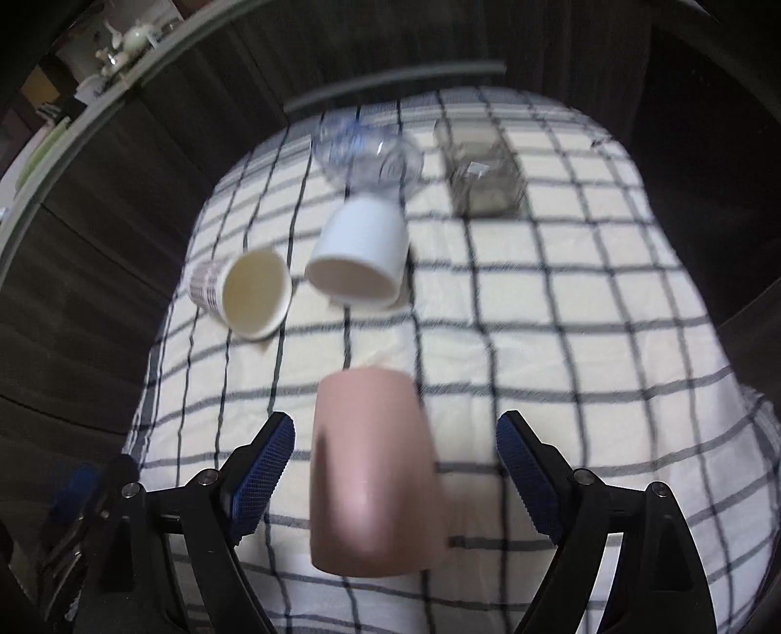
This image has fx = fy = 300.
Of the cloth at (567, 315) and the pink cup at (378, 516), the lower depth value goes to the pink cup.
A grasp on the white cup at (359, 256) requires a jaw opening of about 5.9 cm.
